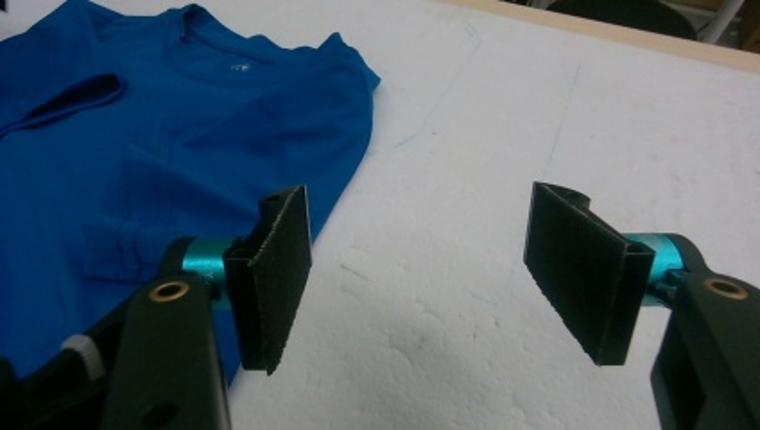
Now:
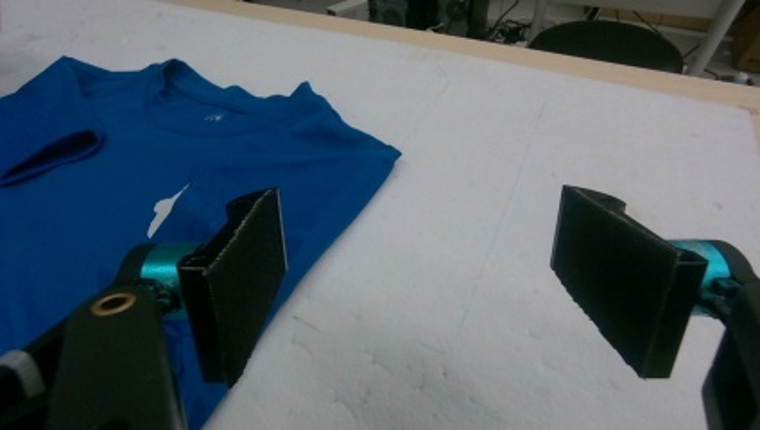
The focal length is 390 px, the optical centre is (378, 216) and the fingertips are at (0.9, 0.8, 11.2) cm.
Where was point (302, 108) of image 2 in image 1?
[331, 61]
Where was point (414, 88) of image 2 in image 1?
[446, 46]
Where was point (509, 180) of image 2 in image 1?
[549, 140]
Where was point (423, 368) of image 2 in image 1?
[475, 317]
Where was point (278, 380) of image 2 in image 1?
[331, 326]
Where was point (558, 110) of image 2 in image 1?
[594, 73]
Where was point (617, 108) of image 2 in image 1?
[654, 74]
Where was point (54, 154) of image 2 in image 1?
[76, 98]
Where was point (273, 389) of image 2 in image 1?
[327, 334]
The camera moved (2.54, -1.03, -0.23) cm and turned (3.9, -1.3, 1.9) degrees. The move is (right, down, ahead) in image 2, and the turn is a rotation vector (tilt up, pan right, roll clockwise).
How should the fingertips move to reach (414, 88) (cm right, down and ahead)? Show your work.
Match in image 1: (446, 46)
Lens distortion: small
With the camera's turn undone = (446, 46) rotated by (-3.9, 1.3, -1.9) degrees = (448, 74)
Disparity in x = 448 − 414 = 34 px
Pixels from centre = 448 − 378 = 70 px
Depth = (focal length × move right − pixels from centre × move ahead) / disparity = (390 × 2.54 − 70 × (-0.23)) / 34 = (990.6 − (-16.1)) / 34 = 1006.7 / 34 = 29.6 cm
Right of the camera = (x − centre x) × depth / focal length = (414 − 378) × 29.6 / 390 = 2.7 cm
Down from the camera = (y − centre y) × depth / focal length = (88 − 216) × 29.6 / 390 = -9.7 cm
From the fingertips = (right, down, depth) − fingertips = (2.7, -9.7, 29.6) − (0.9, 0.8, 11.2) = (1.8, -10.5, 18.4) cm
Would closing now pinch that exact spot? no
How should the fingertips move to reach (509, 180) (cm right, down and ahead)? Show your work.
Match in image 1: (549, 140)
Lens distortion: small
With the camera's turn undone = (549, 140) rotated by (-3.9, 1.3, -1.9) degrees = (555, 161)
Disparity in x = 555 − 509 = 46 px
Pixels from centre = 555 − 378 = 177 px
Depth = (focal length × move right − pixels from centre × move ahead) / disparity = (390 × 2.54 − 177 × (-0.23)) / 46 = (990.6 − (-40.71)) / 46 = 1031.31 / 46 = 22.4 cm
Right of the camera = (x − centre x) × depth / focal length = (509 − 378) × 22.4 / 390 = 7.5 cm
Down from the camera = (y − centre y) × depth / focal length = (180 − 216) × 22.4 / 390 = -2.1 cm
From the fingertips = (right, down, depth) − fingertips = (7.5, -2.1, 22.4) − (0.9, 0.8, 11.2) = (6.6, -2.9, 11.2) cm
Would closing now pinch that exact spot? no
